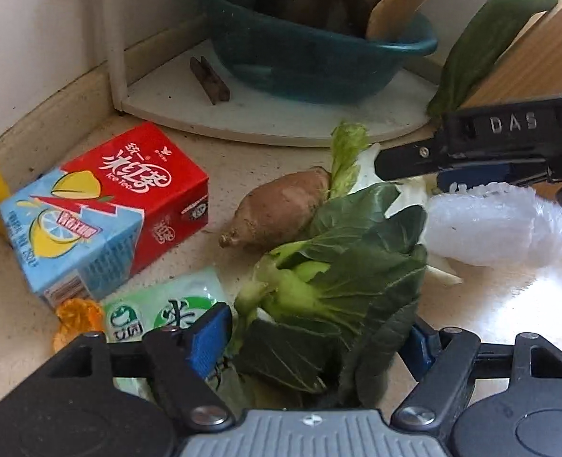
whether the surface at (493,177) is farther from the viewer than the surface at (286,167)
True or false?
False.
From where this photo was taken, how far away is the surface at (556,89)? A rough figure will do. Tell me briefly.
It's roughly 220 mm from the lens.
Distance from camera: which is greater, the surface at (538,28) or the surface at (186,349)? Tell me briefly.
That would be the surface at (538,28).
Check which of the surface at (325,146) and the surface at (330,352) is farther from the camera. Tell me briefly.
It would be the surface at (325,146).
